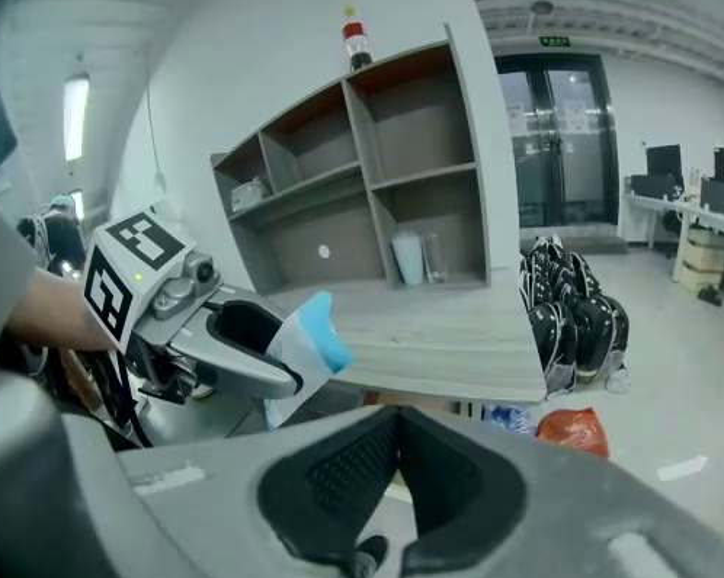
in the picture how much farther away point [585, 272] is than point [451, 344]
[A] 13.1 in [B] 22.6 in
[B] 22.6 in
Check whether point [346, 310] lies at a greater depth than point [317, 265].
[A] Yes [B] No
[B] No
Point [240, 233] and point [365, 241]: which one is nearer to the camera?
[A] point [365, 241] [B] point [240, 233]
[A] point [365, 241]
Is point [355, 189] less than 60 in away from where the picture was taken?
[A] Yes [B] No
[A] Yes
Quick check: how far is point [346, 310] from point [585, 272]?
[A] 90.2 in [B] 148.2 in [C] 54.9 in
[C] 54.9 in
